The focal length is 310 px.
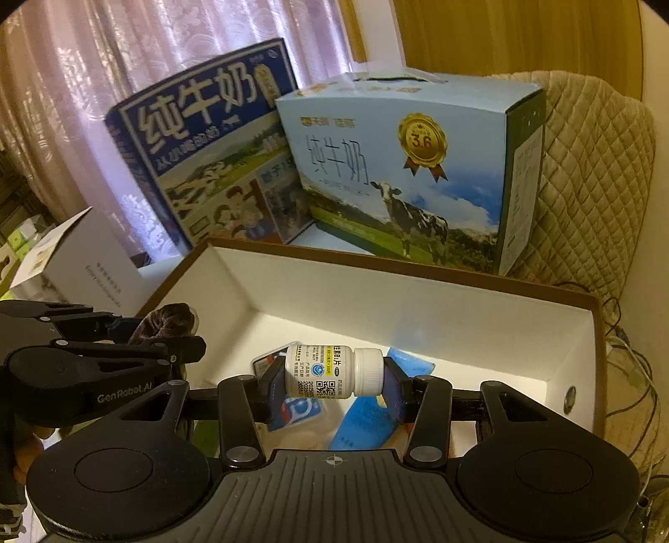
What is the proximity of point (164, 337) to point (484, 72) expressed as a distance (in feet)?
1.557

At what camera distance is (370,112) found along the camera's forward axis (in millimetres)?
242

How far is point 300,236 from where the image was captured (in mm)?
461

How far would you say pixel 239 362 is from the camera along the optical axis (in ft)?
1.073

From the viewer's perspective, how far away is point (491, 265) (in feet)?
0.834

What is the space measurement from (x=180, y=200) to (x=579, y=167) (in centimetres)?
55.5

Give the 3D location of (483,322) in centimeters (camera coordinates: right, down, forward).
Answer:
(10.8, 2.4, 20.8)

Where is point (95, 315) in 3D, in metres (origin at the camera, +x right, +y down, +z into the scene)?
(-0.164, 0.018, 0.170)

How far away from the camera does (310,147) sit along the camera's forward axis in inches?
13.38

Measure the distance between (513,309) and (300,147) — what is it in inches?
11.76

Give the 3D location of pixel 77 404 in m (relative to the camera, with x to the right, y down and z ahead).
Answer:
(-0.105, 0.047, 0.090)

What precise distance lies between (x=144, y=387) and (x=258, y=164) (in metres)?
0.309

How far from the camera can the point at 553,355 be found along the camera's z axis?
19.5 cm

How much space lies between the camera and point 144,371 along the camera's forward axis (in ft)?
0.409

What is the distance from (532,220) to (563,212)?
0.538 feet

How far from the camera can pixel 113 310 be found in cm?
35.9

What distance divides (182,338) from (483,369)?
0.246 meters

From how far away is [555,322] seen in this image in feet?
0.564

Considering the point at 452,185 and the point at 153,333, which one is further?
the point at 452,185

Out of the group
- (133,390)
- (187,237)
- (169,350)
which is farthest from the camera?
(187,237)

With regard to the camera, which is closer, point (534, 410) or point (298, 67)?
point (534, 410)

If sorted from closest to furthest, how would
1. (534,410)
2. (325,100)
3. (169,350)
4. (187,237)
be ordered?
(534,410), (169,350), (325,100), (187,237)

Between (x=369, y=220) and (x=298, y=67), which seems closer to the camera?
(x=369, y=220)
